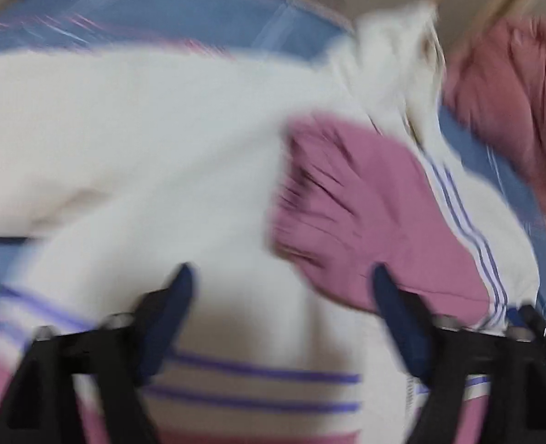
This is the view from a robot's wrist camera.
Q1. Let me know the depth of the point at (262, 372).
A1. 15 centimeters or so.

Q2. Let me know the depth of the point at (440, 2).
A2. 57 centimeters or so.

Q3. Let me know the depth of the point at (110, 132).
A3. 15 centimeters or so.

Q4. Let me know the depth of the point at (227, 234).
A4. 18 centimeters or so.

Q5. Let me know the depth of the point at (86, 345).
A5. 7 centimeters or so.

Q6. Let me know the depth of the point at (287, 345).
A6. 16 centimeters or so.

